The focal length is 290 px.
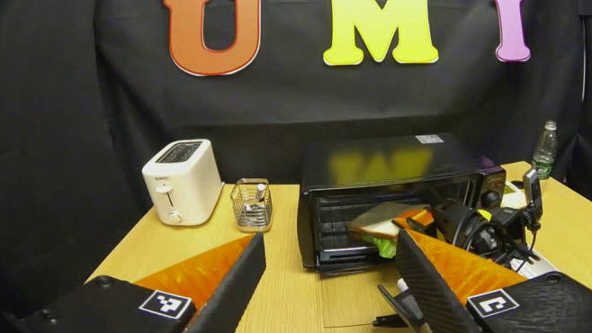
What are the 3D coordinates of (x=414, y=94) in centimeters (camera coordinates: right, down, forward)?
(30.9, -20.9, 68.1)

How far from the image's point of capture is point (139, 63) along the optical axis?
0.659 meters

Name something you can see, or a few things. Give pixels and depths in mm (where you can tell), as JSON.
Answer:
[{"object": "white toaster", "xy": [182, 179], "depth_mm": 517}, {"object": "little wire basket", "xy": [251, 203]}, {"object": "bottle", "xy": [546, 148], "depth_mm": 449}]

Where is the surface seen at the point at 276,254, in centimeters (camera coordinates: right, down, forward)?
(-3.8, 18.0, 49.4)

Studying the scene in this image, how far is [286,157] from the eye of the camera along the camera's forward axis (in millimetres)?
759

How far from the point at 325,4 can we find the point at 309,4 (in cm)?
3.9

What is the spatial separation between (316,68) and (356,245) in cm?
47.6

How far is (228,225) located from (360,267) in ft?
0.922

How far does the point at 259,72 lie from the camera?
671 millimetres

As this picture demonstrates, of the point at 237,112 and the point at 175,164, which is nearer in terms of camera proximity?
the point at 175,164

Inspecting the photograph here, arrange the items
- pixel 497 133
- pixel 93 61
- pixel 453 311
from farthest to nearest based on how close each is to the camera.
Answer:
pixel 497 133, pixel 93 61, pixel 453 311

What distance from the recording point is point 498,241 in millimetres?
248

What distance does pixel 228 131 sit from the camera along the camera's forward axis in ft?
2.399

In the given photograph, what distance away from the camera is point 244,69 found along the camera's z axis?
0.668 m

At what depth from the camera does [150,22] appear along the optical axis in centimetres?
61.3

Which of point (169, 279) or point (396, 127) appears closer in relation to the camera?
point (169, 279)

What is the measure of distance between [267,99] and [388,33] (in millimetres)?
365

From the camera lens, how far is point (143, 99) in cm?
70.4
